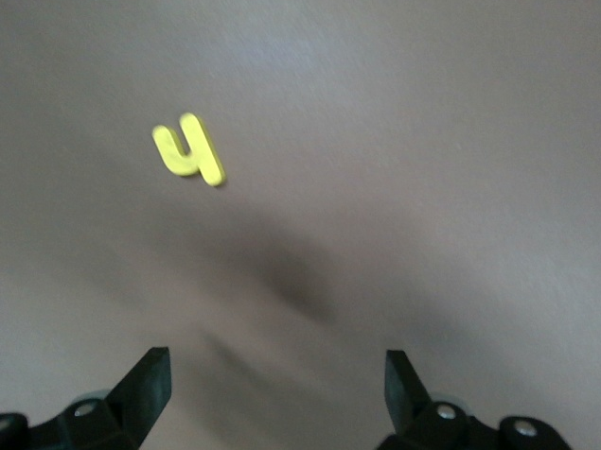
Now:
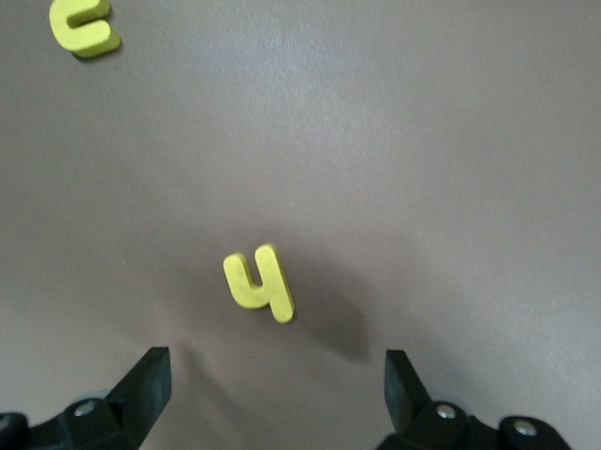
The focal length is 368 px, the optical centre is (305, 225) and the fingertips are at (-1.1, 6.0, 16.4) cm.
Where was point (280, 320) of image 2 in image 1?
[211, 181]
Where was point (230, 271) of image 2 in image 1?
[160, 141]
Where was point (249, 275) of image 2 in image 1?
[178, 144]
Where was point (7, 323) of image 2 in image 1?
out of view
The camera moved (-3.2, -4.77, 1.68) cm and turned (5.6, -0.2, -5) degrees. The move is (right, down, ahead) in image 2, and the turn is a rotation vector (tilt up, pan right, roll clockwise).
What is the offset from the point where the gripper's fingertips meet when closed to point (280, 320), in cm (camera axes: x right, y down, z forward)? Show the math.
In image 1: (211, 181)
Lens distortion: small
Corrected for the turn = (211, 181) rotated by (-5.6, 0.2, 5) degrees = (216, 209)
Disparity in y = 209 - 320 = -111 px
Pixels from centre = 209 - 225 = -16 px
Depth = (focal length * move down - pixels from centre * move ahead) / disparity = (368 * (-4.77) - (-16) * 1.68) / (-111) = (-1755.36 - (-26.88)) / (-111) = -1728.48 / (-111) = 15.6 cm
Right of the camera = (x - centre x) * depth / focal length = (280 - 305) * 15.6 / 368 = -1.1 cm
Down from the camera = (y - centre y) * depth / focal length = (320 - 225) * 15.6 / 368 = 4.0 cm
From the fingertips = (right, down, depth) - fingertips = (-1.1, 4.0, 15.6) - (-1.1, 6.0, 16.4) = (0.0, -2.0, -0.8) cm
Would closing now pinch that exact spot? no
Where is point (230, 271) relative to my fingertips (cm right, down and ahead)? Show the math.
In image 1: (160, 141)
Lens distortion: small
Corrected for the turn = (160, 141) rotated by (-5.6, 0.2, 5) degrees = (170, 166)
Disparity in y = 166 - 271 = -105 px
Pixels from centre = 166 - 225 = -59 px
Depth = (focal length * move down - pixels from centre * move ahead) / disparity = (368 * (-4.77) - (-59) * 1.68) / (-105) = (-1755.36 - (-99.12)) / (-105) = -1656.24 / (-105) = 15.8 cm
Right of the camera = (x - centre x) * depth / focal length = (230 - 305) * 15.8 / 368 = -3.2 cm
Down from the camera = (y - centre y) * depth / focal length = (271 - 225) * 15.8 / 368 = 2.0 cm
From the fingertips = (right, down, depth) - fingertips = (-3.2, 2.0, 15.8) - (-1.1, 6.0, 16.4) = (-2.1, -4.0, -0.6) cm
Would closing now pinch that exact spot? no
